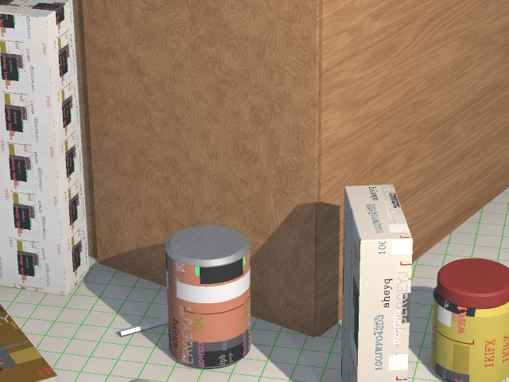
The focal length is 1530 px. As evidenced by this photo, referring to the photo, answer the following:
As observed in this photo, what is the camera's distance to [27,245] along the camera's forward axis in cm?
147.5

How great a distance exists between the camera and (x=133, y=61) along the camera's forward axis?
141.8 centimetres

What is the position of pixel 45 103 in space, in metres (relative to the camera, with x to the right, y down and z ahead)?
(-0.191, -0.080, 1.401)

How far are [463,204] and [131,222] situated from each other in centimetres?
35.7

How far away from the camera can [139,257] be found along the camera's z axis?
1.508m

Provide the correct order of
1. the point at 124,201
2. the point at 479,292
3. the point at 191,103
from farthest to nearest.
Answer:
1. the point at 124,201
2. the point at 191,103
3. the point at 479,292

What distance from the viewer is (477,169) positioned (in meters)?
1.618

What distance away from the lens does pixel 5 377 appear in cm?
129.2

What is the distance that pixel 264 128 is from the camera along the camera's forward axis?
135.6cm

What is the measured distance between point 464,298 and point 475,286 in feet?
0.056

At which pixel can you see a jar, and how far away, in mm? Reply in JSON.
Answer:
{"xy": [471, 321], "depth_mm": 1298}

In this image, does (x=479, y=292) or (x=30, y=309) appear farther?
(x=30, y=309)

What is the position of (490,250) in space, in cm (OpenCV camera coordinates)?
(24.0, 6.0, 156.4)

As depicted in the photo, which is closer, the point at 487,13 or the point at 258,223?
the point at 258,223

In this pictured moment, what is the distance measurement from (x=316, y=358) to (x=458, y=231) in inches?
11.54

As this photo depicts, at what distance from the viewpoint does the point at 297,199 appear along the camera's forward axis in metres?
1.363

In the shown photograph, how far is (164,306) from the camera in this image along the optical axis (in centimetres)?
146.6

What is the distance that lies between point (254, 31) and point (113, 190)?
260 millimetres
